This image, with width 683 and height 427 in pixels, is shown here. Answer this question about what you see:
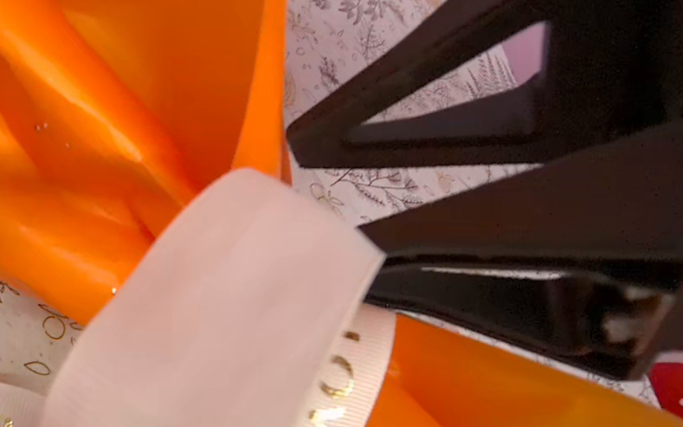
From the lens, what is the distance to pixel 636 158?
0.117 metres

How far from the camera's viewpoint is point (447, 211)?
5.09 inches

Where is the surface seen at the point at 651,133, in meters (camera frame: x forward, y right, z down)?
(0.118, 0.046, -0.010)

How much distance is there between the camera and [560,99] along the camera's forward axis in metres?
0.167

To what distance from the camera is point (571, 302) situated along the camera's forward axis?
0.154 meters

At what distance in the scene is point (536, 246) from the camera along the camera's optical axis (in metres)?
0.118

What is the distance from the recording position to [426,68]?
0.152 metres

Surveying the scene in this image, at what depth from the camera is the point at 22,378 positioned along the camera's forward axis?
5.74 inches

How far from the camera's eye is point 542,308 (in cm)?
15.7

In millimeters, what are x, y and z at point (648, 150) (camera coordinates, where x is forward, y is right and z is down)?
(117, 45, -8)

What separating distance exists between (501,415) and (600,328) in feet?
0.087

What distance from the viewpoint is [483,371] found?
0.146 metres

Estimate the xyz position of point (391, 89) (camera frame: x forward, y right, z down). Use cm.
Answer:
(15.6, 0.9, -2.6)
